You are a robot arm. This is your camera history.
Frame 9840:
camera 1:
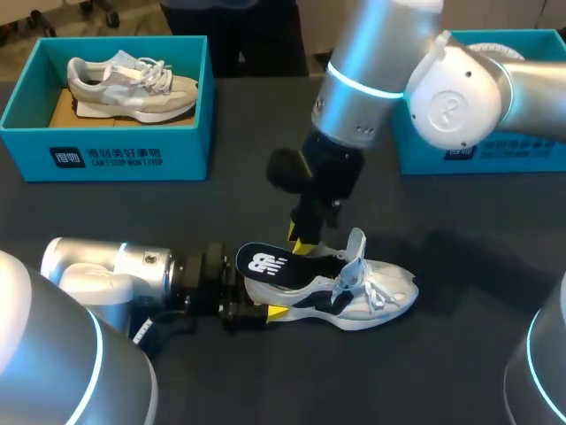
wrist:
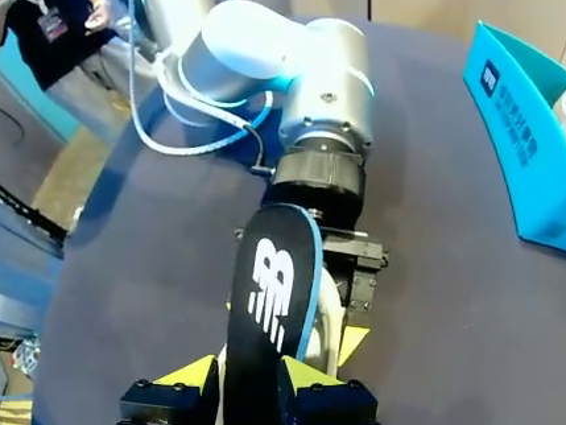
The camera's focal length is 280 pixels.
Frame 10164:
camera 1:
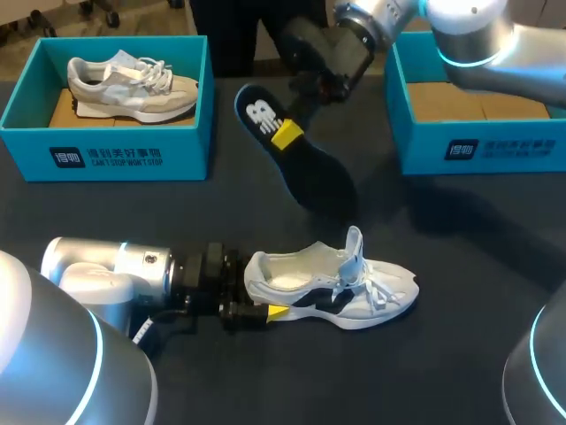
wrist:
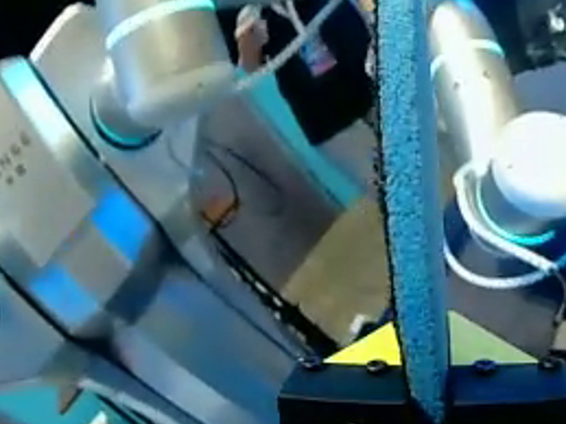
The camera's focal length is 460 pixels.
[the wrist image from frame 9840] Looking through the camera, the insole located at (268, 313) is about 5.0 inches away.
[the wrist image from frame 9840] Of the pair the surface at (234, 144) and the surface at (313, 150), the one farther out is the surface at (234, 144).
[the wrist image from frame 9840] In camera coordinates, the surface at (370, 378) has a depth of 8.6 inches.
